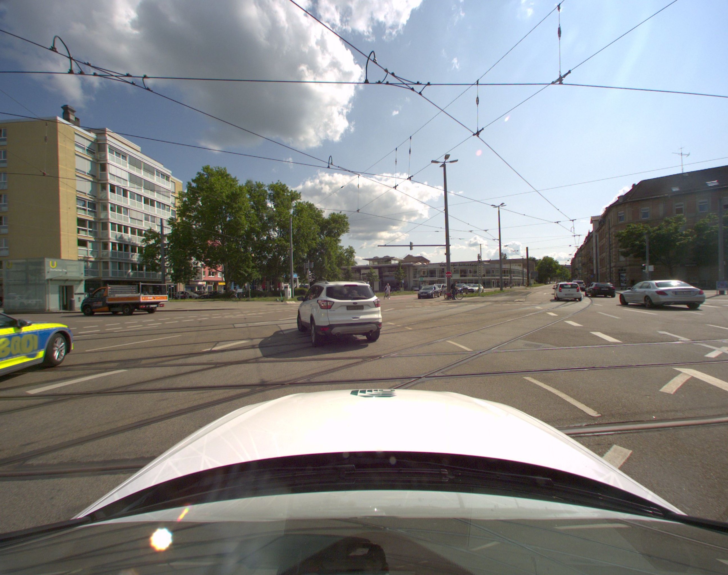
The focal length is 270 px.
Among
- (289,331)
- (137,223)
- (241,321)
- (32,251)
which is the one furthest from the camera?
(137,223)

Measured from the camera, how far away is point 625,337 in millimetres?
7004

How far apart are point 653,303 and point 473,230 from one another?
37.3 ft

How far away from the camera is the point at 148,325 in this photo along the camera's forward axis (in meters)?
12.2

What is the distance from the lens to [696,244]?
145 ft

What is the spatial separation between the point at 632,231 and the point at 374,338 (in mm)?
53781

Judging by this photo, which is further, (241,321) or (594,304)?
(594,304)

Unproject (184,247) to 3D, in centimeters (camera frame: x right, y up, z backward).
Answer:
(-2653, 545, -3912)

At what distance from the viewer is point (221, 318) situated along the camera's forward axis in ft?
47.0

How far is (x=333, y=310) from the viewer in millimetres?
6329

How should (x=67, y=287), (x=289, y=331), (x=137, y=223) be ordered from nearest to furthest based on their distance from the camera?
(x=289, y=331), (x=67, y=287), (x=137, y=223)

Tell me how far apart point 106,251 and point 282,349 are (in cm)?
4696

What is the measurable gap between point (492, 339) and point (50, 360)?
990 cm

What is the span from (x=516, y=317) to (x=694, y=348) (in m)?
5.83

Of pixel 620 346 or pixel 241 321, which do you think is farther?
pixel 241 321

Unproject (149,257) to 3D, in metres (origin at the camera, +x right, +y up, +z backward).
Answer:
(-28.94, 3.77, -35.94)

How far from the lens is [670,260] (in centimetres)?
4122

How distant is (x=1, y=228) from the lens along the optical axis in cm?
3403

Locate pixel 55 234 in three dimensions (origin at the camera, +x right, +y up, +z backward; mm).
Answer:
(-38476, 6192, -33456)

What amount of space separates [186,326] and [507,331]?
12.6 metres

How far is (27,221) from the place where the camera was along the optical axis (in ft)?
110

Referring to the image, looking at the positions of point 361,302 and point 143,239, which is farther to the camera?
point 143,239

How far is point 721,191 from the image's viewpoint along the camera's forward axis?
141 ft
